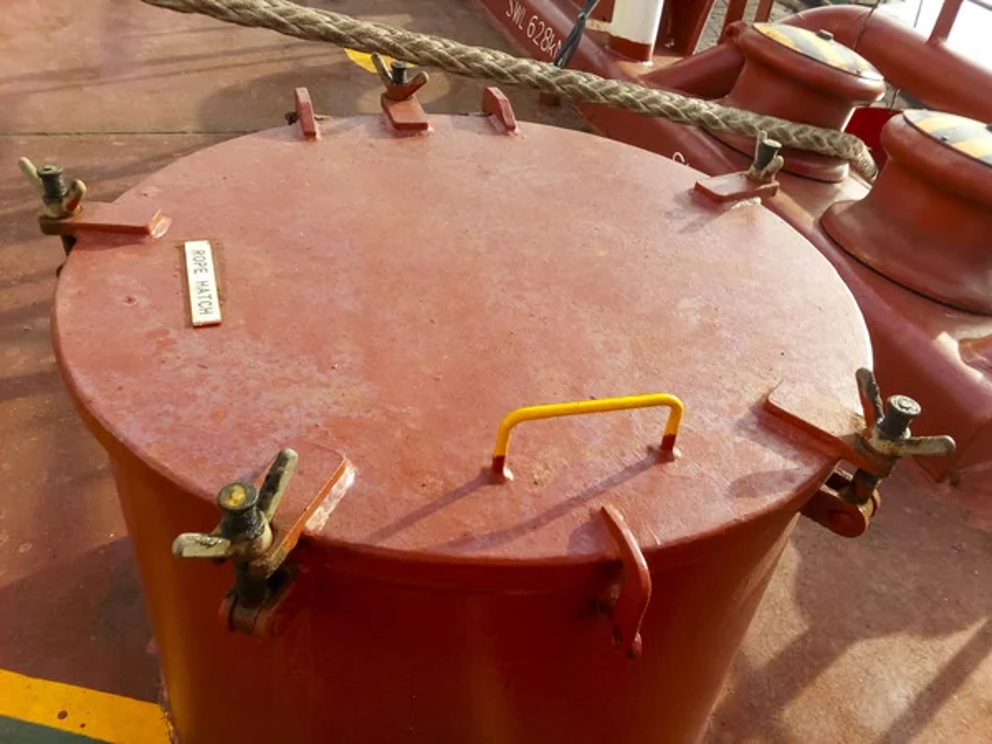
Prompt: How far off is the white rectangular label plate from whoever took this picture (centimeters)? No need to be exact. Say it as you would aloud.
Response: One hundred fourteen centimetres

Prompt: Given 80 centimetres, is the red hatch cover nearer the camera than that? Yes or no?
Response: No

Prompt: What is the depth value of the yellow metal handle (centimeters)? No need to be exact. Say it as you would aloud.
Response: Ninety-six centimetres

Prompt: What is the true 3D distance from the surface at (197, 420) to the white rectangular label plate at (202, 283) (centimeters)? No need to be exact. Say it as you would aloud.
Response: Eighteen centimetres

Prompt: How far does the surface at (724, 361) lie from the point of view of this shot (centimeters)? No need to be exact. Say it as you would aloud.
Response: One hundred sixteen centimetres

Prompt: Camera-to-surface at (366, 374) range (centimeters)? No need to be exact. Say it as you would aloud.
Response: One hundred eight centimetres

